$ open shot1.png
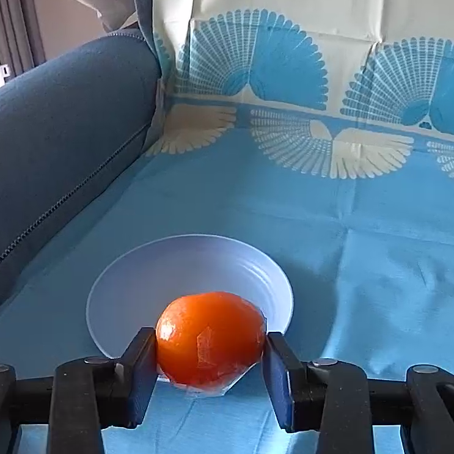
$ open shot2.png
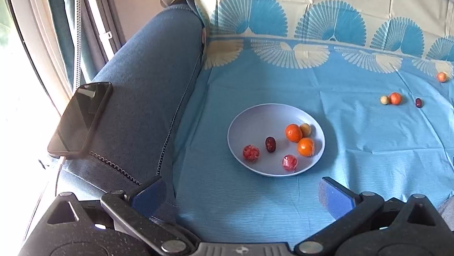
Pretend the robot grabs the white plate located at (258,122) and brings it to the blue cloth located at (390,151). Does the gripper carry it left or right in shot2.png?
right
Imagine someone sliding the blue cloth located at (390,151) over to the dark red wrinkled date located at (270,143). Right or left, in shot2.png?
left
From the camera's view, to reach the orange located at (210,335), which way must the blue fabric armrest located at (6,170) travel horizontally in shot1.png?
right
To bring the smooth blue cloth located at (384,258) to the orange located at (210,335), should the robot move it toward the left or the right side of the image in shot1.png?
left
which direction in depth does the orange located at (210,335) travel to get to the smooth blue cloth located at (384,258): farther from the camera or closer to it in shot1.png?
farther
